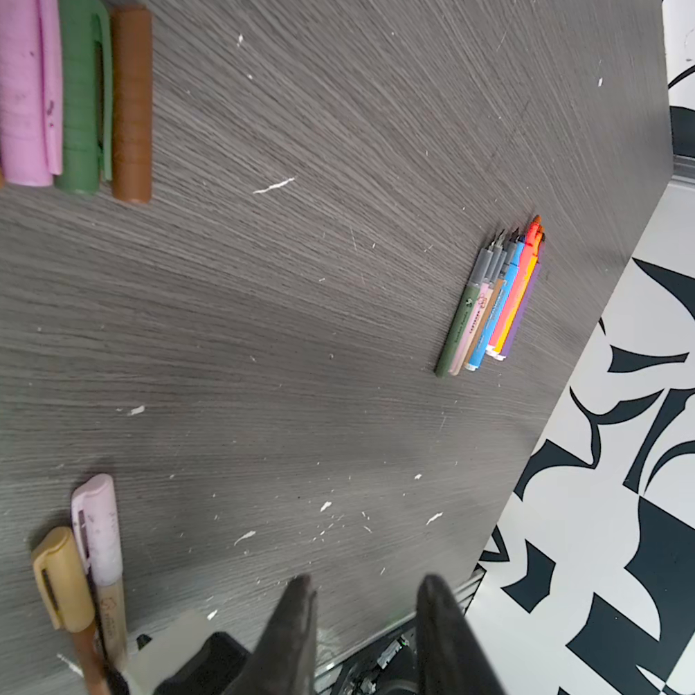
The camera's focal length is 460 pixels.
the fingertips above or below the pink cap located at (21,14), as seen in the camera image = below
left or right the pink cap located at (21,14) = left
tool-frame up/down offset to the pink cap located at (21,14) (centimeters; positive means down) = -10.6
